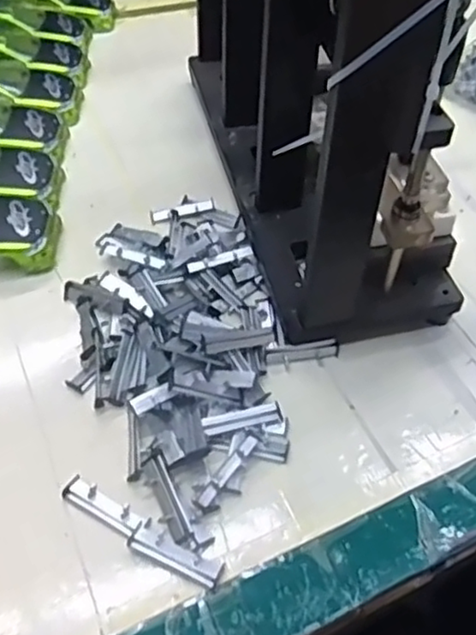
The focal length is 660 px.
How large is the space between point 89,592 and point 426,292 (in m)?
0.233

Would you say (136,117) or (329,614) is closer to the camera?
(329,614)

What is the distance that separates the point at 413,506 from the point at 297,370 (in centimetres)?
9.3

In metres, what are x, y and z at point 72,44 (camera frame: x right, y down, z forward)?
(-0.143, -0.238, 0.560)

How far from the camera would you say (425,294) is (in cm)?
38.1

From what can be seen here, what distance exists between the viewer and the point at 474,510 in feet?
1.053

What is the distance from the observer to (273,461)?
335 mm

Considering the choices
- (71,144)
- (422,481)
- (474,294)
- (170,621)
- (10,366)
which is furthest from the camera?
(71,144)

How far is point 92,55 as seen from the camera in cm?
57.6

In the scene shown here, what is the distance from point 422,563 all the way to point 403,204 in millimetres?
169

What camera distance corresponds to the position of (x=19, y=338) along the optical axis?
382 millimetres

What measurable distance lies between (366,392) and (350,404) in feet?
0.041

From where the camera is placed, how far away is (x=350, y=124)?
260 mm

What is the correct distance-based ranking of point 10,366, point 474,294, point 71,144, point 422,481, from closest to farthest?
point 422,481 → point 10,366 → point 474,294 → point 71,144

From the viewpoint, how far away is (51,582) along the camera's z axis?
0.301m

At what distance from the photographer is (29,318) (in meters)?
0.390

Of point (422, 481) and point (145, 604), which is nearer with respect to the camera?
point (145, 604)

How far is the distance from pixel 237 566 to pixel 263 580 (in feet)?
0.042

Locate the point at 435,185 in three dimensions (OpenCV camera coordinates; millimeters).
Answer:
(105, -70, 336)

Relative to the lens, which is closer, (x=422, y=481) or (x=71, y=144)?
(x=422, y=481)

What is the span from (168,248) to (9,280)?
9.6cm

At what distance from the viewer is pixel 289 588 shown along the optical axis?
300mm

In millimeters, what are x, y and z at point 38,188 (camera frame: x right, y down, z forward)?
(-131, -87, 439)
